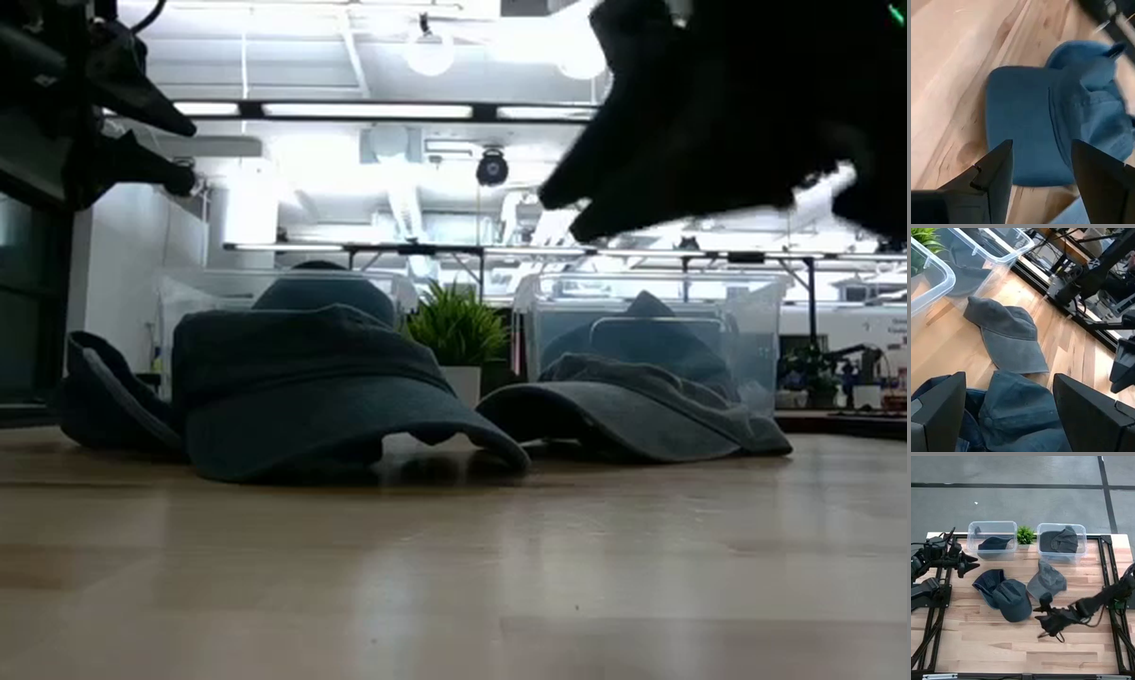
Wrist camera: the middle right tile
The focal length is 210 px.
Q1. How far forward until the jaws are level with the grey cap at 1009,334?
A1. 32.6 centimeters

